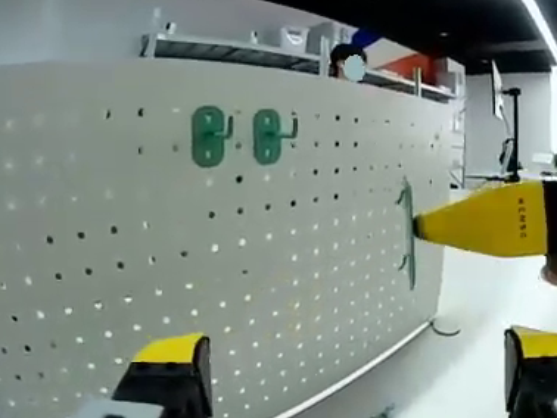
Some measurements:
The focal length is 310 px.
What is the Euclidean distance between point (391, 208) and the pegboard mounting plate at (100, 274) (meters)? Number only.
0.31
Point (460, 72) vs the pegboard mounting plate at (100, 274): is the first one nearer the camera? Answer yes or no.
no
Taking depth into account, what's the distance between point (460, 72) and point (432, 340) (meters)? Number only.
4.89
Need depth of point (438, 267) from the camera. (in meters) Number only.
0.45
What's the distance from my viewpoint to point (475, 144) (meters)? Number only.
4.39
is point (432, 340) further away than 0.2 meters from cam
Answer yes or no.
yes
For this image, determine the depth of point (391, 208). (in meters) Number only.
0.36
